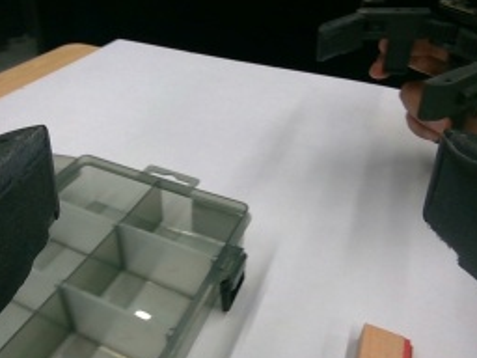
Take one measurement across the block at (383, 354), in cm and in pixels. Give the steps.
True size ≈ 2.9 cm
Opposite edges: (356, 354), (412, 354)
Size in pixels = 412 − 356 = 56 px
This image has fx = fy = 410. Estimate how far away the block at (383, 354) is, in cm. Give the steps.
Distance from the camera = focal length × true size / size in pixels = 410 × 2.9 / 56 = 21.2 cm
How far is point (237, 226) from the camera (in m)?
0.238
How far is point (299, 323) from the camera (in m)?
0.232
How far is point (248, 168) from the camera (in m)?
0.360
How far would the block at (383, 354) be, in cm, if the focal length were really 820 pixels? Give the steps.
Distance from the camera = focal length × true size / size in pixels = 820 × 2.9 / 56 = 42.5 cm
